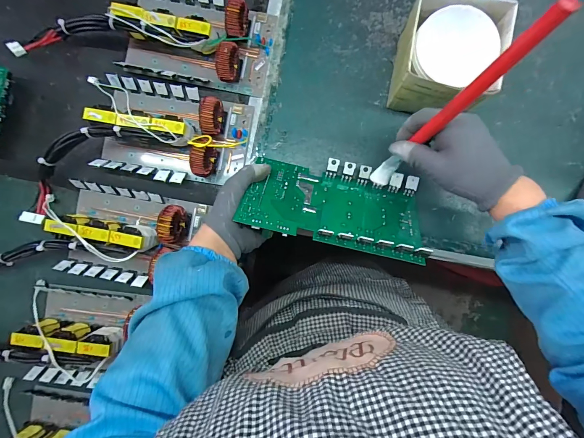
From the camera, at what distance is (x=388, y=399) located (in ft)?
0.623

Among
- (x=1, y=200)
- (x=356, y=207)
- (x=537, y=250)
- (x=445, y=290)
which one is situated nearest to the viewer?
(x=537, y=250)

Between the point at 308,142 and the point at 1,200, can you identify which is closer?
the point at 308,142

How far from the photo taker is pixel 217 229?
372 millimetres

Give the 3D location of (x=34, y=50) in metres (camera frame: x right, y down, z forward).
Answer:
(-0.397, -0.262, 0.493)

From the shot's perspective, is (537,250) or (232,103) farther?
(232,103)

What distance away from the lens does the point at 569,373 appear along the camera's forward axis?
0.930 ft

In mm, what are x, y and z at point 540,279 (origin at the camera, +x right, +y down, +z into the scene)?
(229, 55, 287)

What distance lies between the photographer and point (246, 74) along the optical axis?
1.546ft

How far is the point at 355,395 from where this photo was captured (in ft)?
0.643

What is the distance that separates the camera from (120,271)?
48.1 cm

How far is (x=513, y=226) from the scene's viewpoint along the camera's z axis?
0.283m

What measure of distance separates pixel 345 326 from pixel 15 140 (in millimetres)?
562

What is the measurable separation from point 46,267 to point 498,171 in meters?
0.620

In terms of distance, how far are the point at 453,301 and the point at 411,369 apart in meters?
1.152

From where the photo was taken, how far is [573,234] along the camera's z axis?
28.2 cm

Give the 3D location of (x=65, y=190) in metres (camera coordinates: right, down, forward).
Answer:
(-0.343, -0.045, 0.492)

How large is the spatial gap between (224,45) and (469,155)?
339 millimetres

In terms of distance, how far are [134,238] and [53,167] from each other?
179 mm

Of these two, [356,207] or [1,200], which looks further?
[1,200]

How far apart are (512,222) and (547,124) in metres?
0.271

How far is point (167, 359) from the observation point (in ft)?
0.948

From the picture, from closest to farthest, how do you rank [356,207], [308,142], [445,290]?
[356,207]
[308,142]
[445,290]
